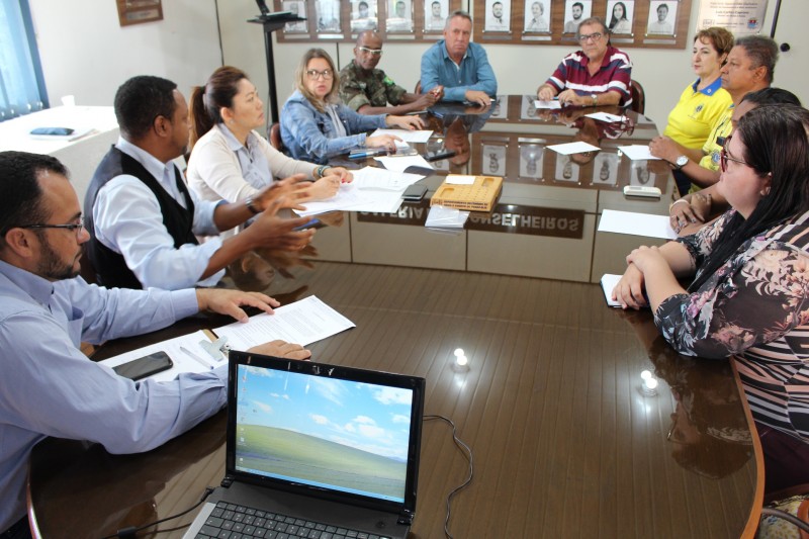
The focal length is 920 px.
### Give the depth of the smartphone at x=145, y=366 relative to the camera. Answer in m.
1.94

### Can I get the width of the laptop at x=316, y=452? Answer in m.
0.33

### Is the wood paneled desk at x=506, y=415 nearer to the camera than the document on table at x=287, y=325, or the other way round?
wood paneled desk

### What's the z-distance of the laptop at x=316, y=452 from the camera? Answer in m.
1.56

